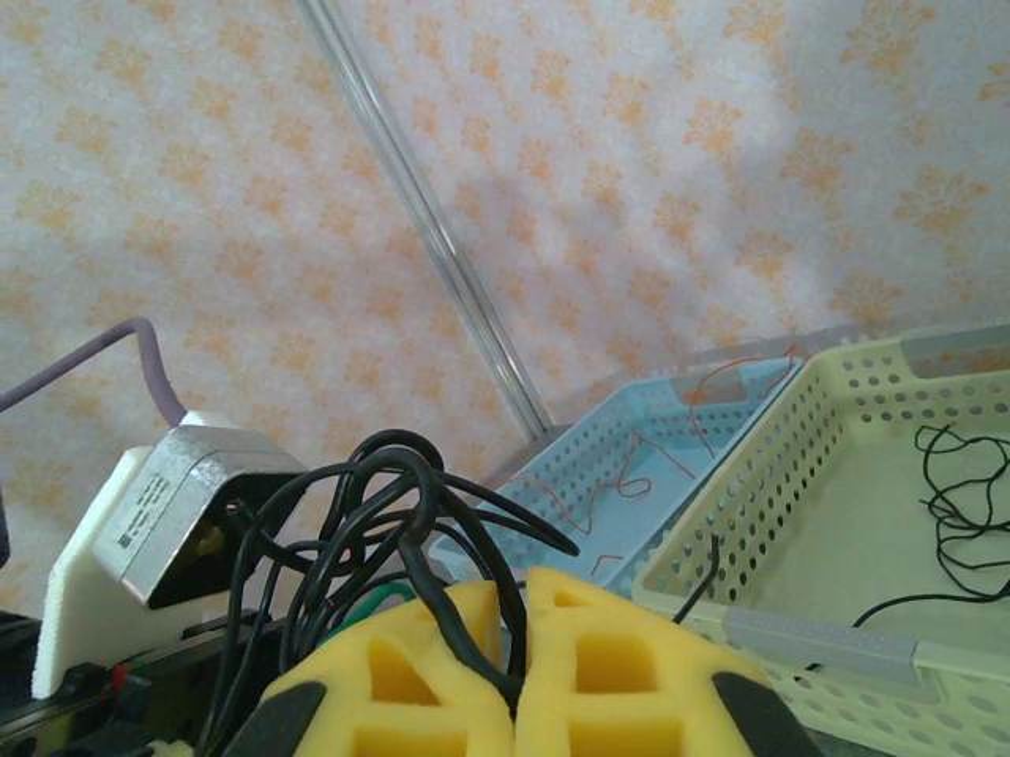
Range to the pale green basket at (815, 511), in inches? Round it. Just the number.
17
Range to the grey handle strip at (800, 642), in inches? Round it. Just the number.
10
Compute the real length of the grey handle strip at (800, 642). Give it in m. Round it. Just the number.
0.08
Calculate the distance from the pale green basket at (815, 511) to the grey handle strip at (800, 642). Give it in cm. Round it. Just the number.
22
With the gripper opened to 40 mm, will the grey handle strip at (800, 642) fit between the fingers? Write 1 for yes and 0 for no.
1
